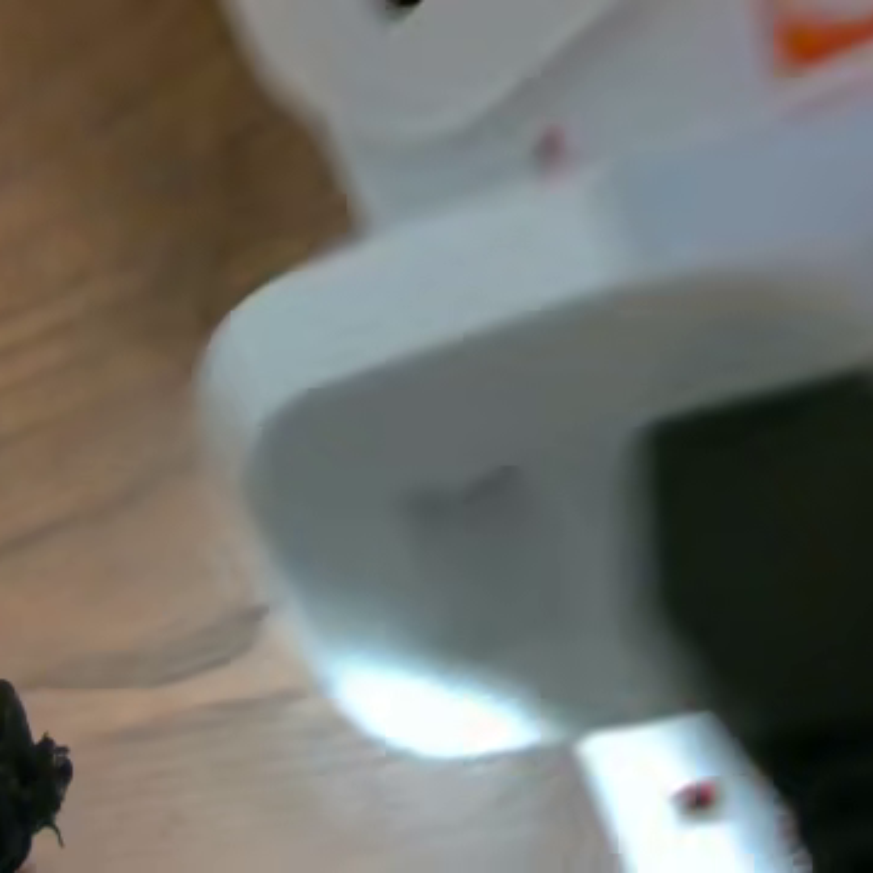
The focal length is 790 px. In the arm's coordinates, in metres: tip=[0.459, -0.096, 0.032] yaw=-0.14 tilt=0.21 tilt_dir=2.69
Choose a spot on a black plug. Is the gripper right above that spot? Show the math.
Black plug: pixel (835, 558)
Spot straight below the gripper: (430, 546)
Offset right in the image: about 0.037 m
Offset up in the image: about 0.039 m
Image right, in the arm's axes = (cos(yaw), sin(yaw)) = (cos(-0.14), sin(-0.14)) = (0.990, -0.140)
Image up, in the arm's axes = (-sin(yaw), cos(yaw)) = (0.140, 0.990)
Move = offset right * image right + offset up * image up = 0.037 * (0.990, -0.140) + 0.039 * (0.140, 0.990) = (0.042, 0.033) m
Goal = tip + move = (0.459, -0.096) + (0.042, 0.033) = (0.501, -0.063) m
Distance to move = sqrt(0.042^2 + 0.033^2) = 0.053 m
Lined up (within 0.02 m)? 0.053 >= 0.02, so no
